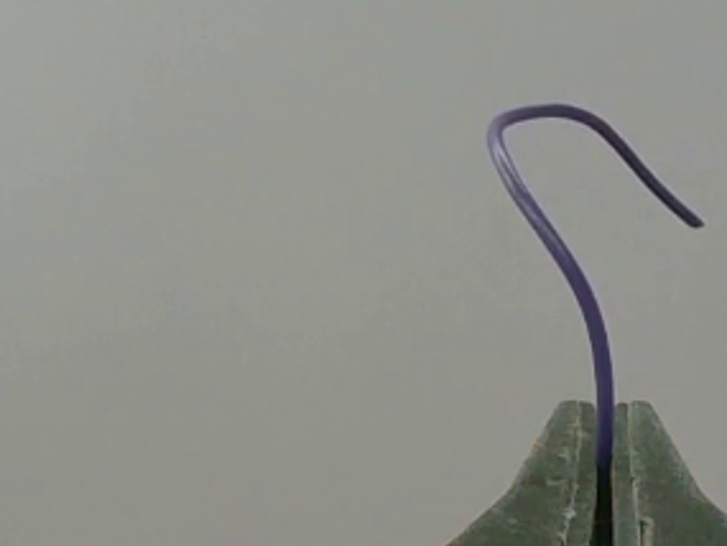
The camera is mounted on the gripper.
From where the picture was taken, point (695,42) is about 62 cm away.
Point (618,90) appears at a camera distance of 64 cm.
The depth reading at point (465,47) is 66 cm.
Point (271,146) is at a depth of 70 cm.
